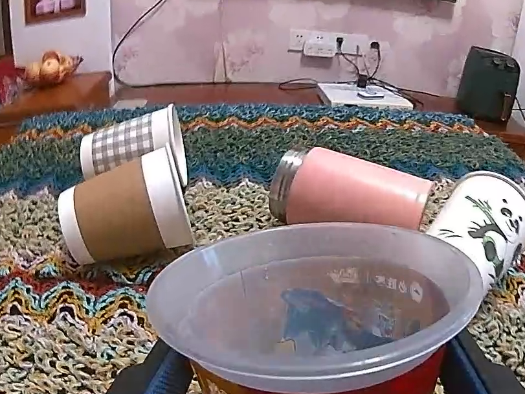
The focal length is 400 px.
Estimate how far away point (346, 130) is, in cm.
47.1
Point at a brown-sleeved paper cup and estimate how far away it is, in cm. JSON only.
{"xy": [129, 212], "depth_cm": 22.3}
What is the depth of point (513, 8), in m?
1.525
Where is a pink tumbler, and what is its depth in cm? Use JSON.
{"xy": [316, 185], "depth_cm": 25.9}
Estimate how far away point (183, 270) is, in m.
0.115
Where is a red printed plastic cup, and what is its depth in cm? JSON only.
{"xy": [359, 363], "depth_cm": 7.1}
